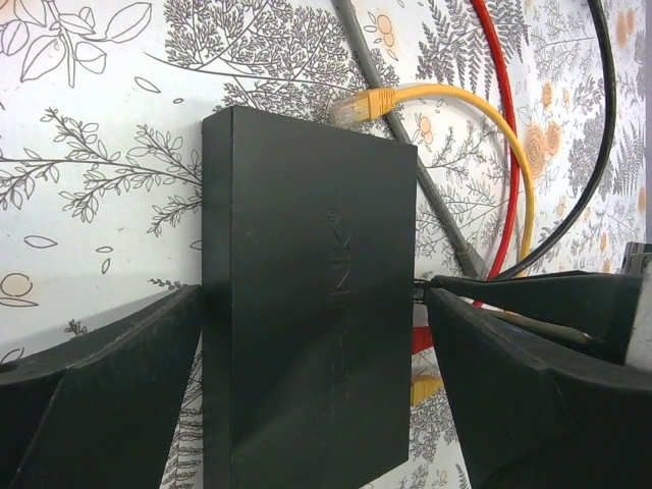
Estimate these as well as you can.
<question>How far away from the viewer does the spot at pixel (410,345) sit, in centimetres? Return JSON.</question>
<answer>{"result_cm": 19.5}</answer>
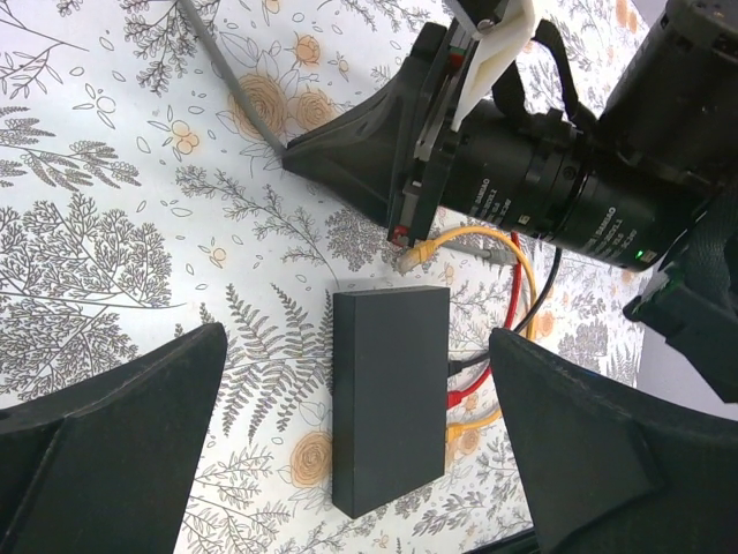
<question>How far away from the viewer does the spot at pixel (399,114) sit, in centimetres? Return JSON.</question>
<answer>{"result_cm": 19.9}</answer>
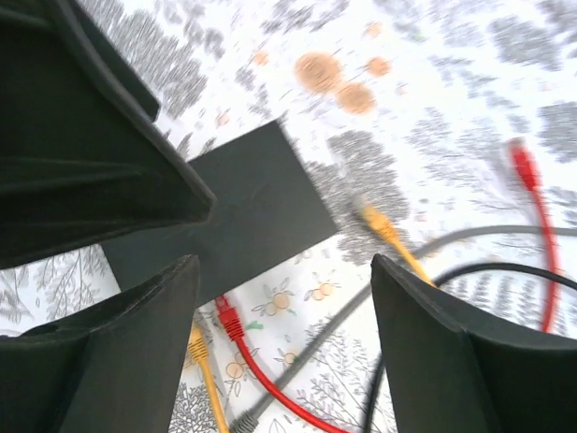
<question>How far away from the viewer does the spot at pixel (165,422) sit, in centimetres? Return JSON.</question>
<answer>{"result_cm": 10.9}</answer>
